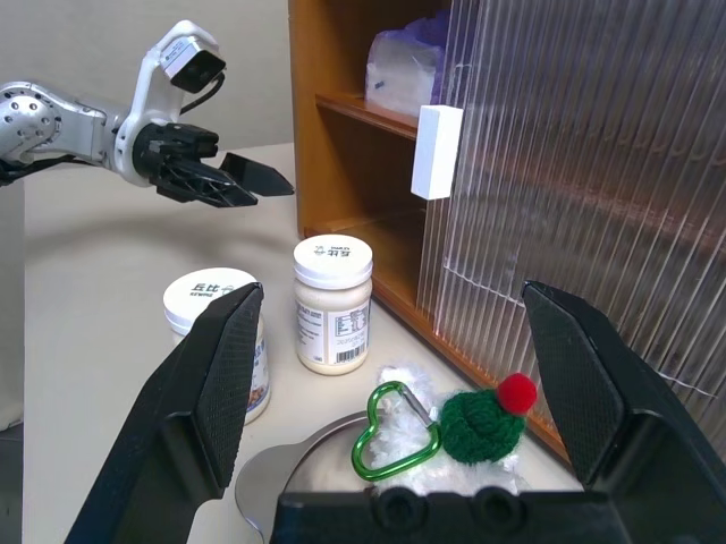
Query: Of the two, point 158,44 and the green heart-shaped clip near 393,432, which one is farther back? Tell me briefly.
Result: Point 158,44 is more distant.
Query: Of the two, point 449,321 and point 554,486, which one is farther back? Tell me briefly.
Result: Point 449,321 is more distant.
Query: Of the two, point 328,273 and point 542,356, which one is farther back? Tell me briefly.
Result: Point 328,273 is more distant.
Query: Of the two, point 616,261 and point 338,155, which one is farther back? Tell me briefly.
Result: Point 338,155 is more distant.
Query: Estimate the real-world distance between the green heart-shaped clip near 393,432 and point 554,486. Answer in inches. Tell me briefly.
Result: 4.5 inches or so.
